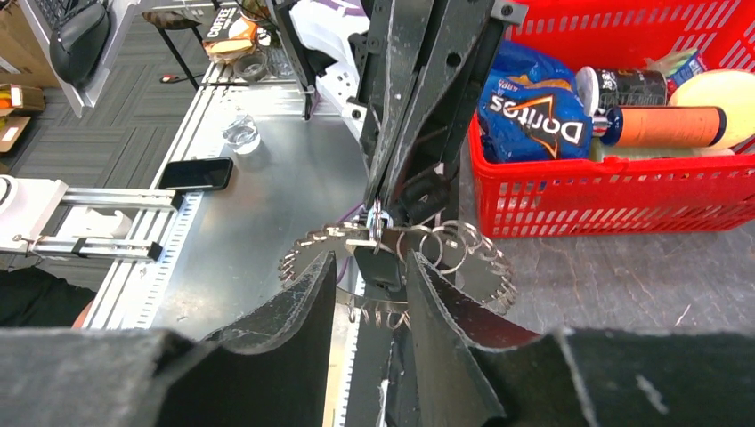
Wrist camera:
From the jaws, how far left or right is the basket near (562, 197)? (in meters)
0.242 meters to the right.
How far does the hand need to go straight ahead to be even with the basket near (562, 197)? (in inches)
Approximately 9.6 inches.
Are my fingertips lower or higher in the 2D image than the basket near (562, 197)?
Lower.
